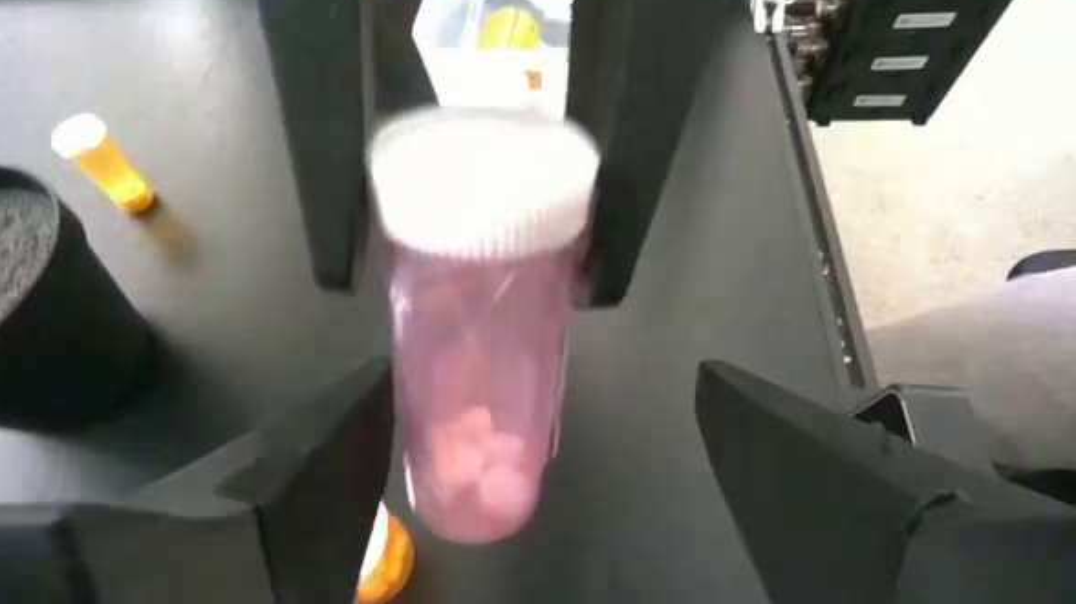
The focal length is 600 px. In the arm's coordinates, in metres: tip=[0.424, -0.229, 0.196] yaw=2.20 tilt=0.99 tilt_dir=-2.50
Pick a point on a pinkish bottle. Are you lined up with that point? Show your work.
Pinkish bottle: pixel (484, 172)
Spot straight below the gripper: (550, 383)
Error right in the picture ≈ -0.011 m
Error up in the picture ≈ 0.004 m
Picture right, in the arm's axes = (cos(yaw), sin(yaw)) = (cos(2.20), sin(2.20)) = (-0.589, 0.808)
Picture up, in the arm's axes = (-sin(yaw), cos(yaw)) = (-0.808, -0.589)
Move = error right · picture right + error up · picture up = -0.011 · (-0.589, 0.808) + 0.004 · (-0.808, -0.589) = (0.003, -0.011) m
New position = tip + move = (0.424, -0.229) + (0.003, -0.011) = (0.427, -0.240) m
Length of the move = √(0.003² + (-0.011)²) = 0.011 m
Lined up (within 0.02 m)? 0.011 < 0.02, so yes
